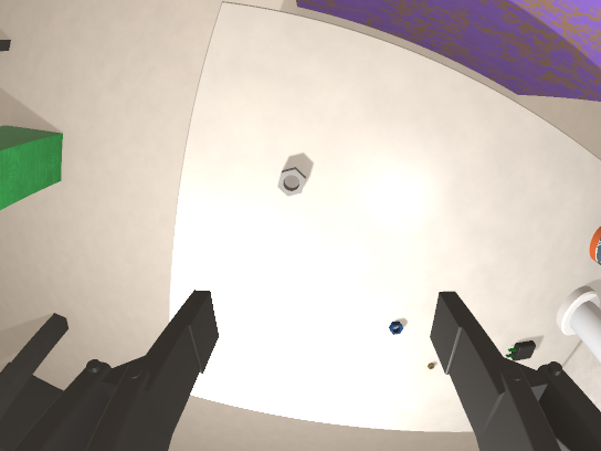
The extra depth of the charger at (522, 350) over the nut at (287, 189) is 66 millimetres.
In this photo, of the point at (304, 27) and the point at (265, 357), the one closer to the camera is the point at (304, 27).
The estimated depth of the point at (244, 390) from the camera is 463 millimetres.
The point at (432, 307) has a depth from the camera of 392 millimetres.
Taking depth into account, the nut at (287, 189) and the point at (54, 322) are 1488 millimetres apart.
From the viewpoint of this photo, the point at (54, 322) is 1163 millimetres away.
